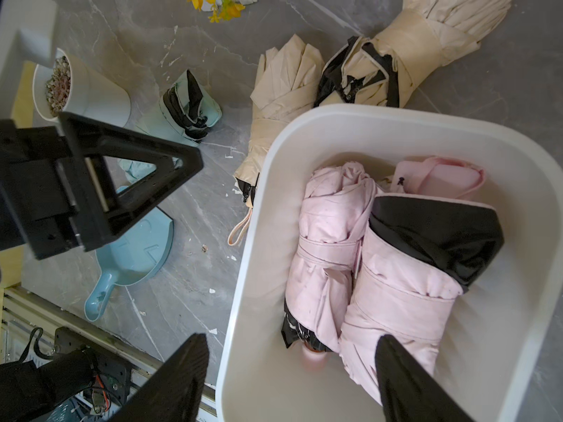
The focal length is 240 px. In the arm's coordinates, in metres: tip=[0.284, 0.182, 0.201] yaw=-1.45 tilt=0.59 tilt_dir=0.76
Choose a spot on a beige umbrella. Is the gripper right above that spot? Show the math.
Beige umbrella: pixel (438, 30)
Spot straight below the gripper: (339, 274)
Offset right in the image ≈ 0.076 m
Offset up in the image ≈ 0.192 m
Image right, in the arm's axes = (cos(yaw), sin(yaw)) = (cos(-1.45), sin(-1.45)) = (0.121, -0.993)
Image up, in the arm's axes = (-sin(yaw), cos(yaw)) = (0.993, 0.121)
Move = offset right × image right + offset up × image up = 0.076 × (0.121, -0.993) + 0.192 × (0.993, 0.121) = (0.200, -0.052) m
Goal = tip + move = (0.284, 0.182) + (0.200, -0.052) = (0.484, 0.130) m
Length of the move = √(0.200² + (-0.052)²) = 0.207 m
Lined up (within 0.02 m)? 0.207 ≥ 0.02, so no
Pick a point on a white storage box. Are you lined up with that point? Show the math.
White storage box: pixel (499, 321)
Spot straight below the gripper: (339, 274)
Offset right in the image ≈ 0.095 m
Offset up in the image ≈ -0.005 m
Image right, in the arm's axes = (cos(yaw), sin(yaw)) = (cos(-1.45), sin(-1.45)) = (0.121, -0.993)
Image up, in the arm's axes = (-sin(yaw), cos(yaw)) = (0.993, 0.121)
Move = offset right × image right + offset up × image up = 0.095 × (0.121, -0.993) + (-0.005) × (0.993, 0.121) = (0.007, -0.095) m
Goal = tip + move = (0.284, 0.182) + (0.007, -0.095) = (0.291, 0.087) m
Length of the move = √(0.007² + (-0.095)²) = 0.095 m
Lined up (within 0.02 m)? 0.095 ≥ 0.02, so no
